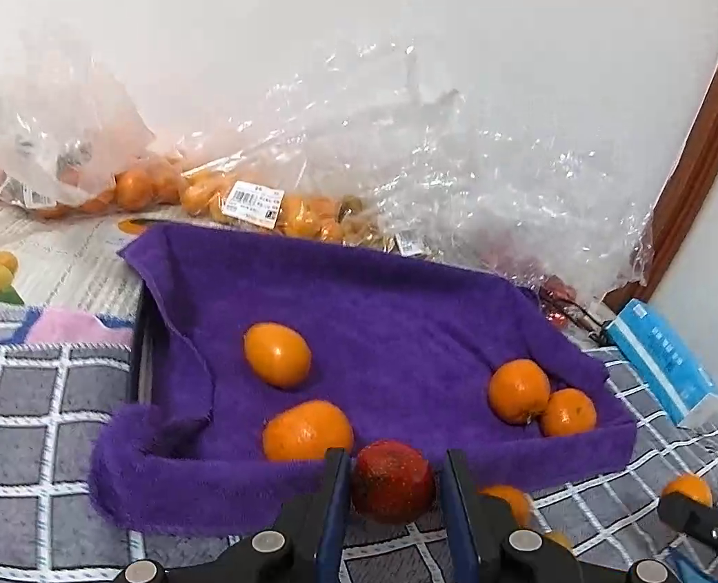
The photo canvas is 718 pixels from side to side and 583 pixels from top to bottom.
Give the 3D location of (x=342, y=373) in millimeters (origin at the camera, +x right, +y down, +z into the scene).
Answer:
(-10, 50, 255)

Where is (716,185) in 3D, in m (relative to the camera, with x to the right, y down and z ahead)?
(0.607, -0.217, 0.528)

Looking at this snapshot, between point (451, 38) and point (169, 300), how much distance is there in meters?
0.43

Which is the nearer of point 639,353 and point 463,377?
point 463,377

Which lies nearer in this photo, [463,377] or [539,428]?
[539,428]

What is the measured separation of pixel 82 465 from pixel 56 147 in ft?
0.76

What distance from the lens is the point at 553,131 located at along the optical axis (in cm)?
51.9

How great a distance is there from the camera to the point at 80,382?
0.18 meters

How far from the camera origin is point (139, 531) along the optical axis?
133 millimetres

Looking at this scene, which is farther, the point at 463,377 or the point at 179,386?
the point at 463,377

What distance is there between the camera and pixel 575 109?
19.88 inches

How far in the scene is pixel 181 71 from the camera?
38.8 cm

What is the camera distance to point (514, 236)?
1.368ft

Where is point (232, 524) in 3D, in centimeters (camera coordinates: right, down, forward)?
(-5.2, 8.9, 14.4)

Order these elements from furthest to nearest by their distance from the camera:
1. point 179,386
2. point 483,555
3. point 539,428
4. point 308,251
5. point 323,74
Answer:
point 323,74
point 308,251
point 539,428
point 179,386
point 483,555

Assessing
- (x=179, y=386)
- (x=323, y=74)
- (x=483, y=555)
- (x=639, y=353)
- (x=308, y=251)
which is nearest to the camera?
(x=483, y=555)

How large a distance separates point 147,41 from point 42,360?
35.9 cm

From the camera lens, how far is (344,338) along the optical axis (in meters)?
0.29

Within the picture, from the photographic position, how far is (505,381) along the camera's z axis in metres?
0.26

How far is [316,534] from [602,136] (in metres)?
0.66

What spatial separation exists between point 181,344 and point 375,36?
1.288 feet

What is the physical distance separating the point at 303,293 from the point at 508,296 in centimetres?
20.0

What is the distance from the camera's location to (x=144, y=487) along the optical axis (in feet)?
0.42
